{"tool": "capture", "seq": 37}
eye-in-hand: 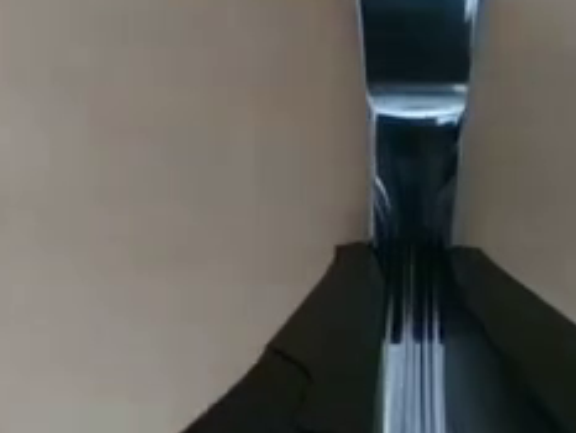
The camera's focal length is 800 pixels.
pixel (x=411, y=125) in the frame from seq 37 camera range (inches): 4.0
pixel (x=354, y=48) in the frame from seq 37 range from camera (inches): 4.1
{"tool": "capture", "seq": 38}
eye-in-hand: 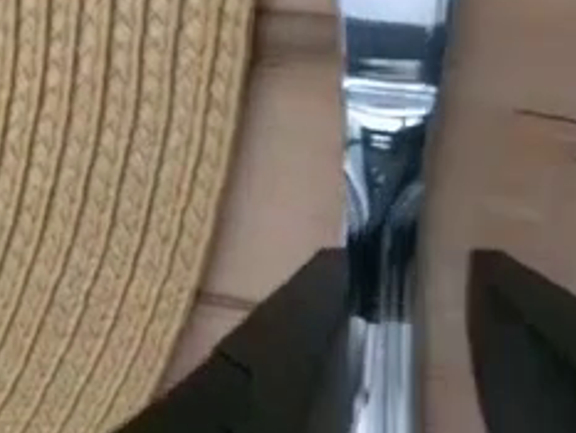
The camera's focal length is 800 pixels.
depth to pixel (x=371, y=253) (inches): 4.4
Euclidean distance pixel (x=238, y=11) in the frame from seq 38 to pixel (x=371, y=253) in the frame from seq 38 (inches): 1.5
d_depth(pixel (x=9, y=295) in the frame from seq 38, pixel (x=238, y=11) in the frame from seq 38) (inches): 1.1
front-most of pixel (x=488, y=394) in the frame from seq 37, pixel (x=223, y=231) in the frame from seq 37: pixel (x=488, y=394) in the frame from seq 37
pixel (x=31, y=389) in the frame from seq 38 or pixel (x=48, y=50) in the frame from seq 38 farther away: pixel (x=31, y=389) in the frame from seq 38
